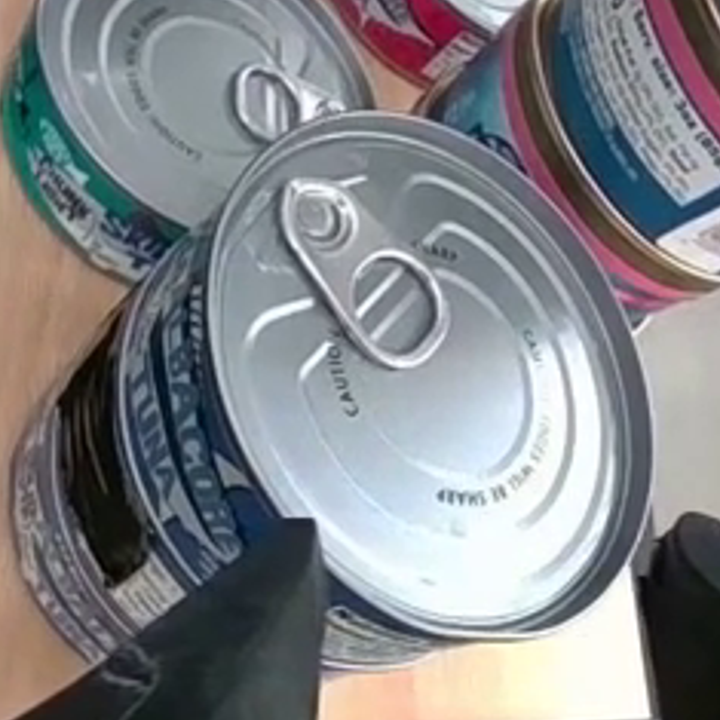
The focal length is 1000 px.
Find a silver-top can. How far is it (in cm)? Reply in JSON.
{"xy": [424, 356], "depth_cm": 15.3}
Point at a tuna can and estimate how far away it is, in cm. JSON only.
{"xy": [185, 53], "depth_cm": 22.6}
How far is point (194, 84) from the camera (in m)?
0.225
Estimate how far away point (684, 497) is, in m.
1.888
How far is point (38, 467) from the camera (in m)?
0.180
